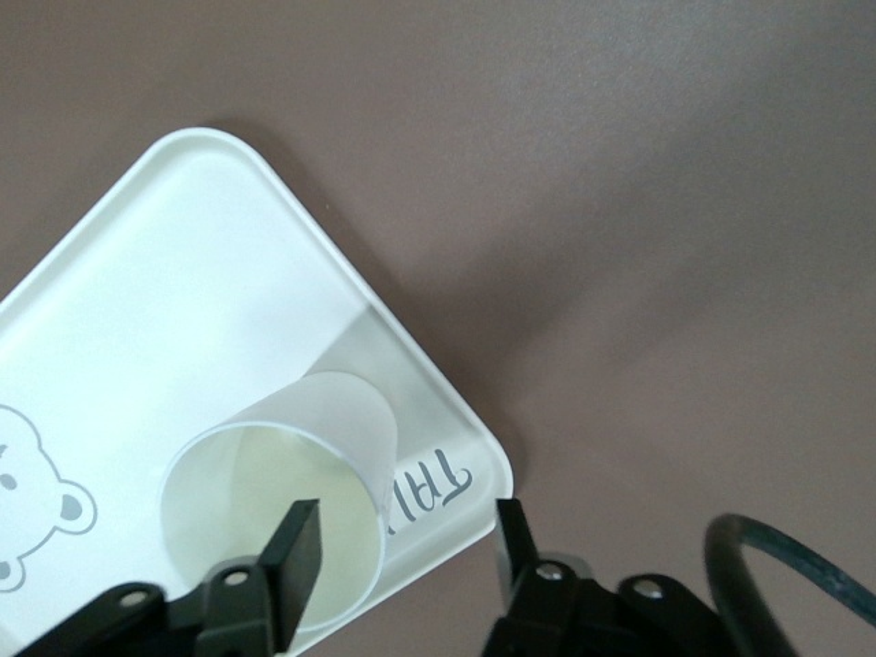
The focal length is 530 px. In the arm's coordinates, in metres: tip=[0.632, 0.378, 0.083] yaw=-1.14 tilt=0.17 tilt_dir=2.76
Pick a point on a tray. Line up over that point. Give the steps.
Tray: pixel (196, 293)
Where the gripper would land: (437, 420)
Error right in the image ≈ -0.108 m
Error up in the image ≈ 0.059 m
Image right, in the arm's axes = (cos(yaw), sin(yaw)) = (cos(-1.14), sin(-1.14)) = (0.418, -0.909)
Image up, in the arm's axes = (-sin(yaw), cos(yaw)) = (0.909, 0.418)
Move = error right × image right + error up × image up = -0.108 × (0.418, -0.909) + 0.059 × (0.909, 0.418) = (0.008, 0.123) m
Goal = tip + move = (0.632, 0.378) + (0.008, 0.123) = (0.640, 0.501) m
Length of the move = √(0.008² + 0.123²) = 0.123 m
Lined up already (within 0.02 m)? 0.123 ≥ 0.02, so no
